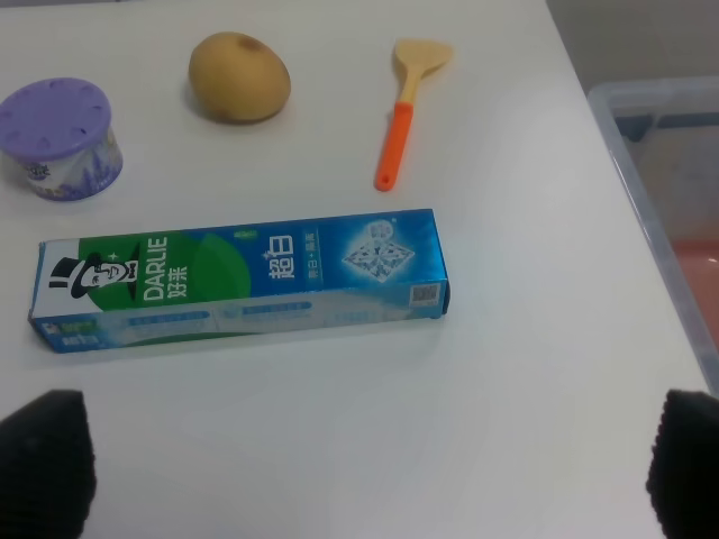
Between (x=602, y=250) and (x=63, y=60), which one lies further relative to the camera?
(x=63, y=60)

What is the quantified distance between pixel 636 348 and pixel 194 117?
1.202 ft

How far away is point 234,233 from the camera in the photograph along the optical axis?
16.43 inches

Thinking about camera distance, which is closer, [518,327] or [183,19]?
[518,327]

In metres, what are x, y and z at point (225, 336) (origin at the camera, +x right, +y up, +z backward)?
(-0.082, -0.039, -0.420)

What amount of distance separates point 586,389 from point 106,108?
1.185 feet

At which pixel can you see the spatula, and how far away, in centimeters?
[407,107], 53.3 centimeters

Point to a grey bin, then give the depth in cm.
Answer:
(663, 168), 64.7 cm

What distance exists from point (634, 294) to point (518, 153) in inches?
5.59

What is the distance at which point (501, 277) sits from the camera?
451 mm

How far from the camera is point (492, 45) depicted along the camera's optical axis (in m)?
0.60

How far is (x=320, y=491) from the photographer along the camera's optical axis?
0.37 metres

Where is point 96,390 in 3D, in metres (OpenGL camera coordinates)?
(-0.154, -0.069, -0.402)

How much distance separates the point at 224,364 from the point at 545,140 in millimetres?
299

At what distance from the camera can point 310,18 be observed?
0.62 metres

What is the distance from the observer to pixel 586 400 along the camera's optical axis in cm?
39.9

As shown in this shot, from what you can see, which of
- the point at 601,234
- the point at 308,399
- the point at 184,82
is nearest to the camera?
the point at 308,399

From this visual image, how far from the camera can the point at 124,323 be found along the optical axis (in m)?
0.40

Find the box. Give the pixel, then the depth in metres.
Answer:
[242, 282], 0.396 metres

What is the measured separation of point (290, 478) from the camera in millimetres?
371
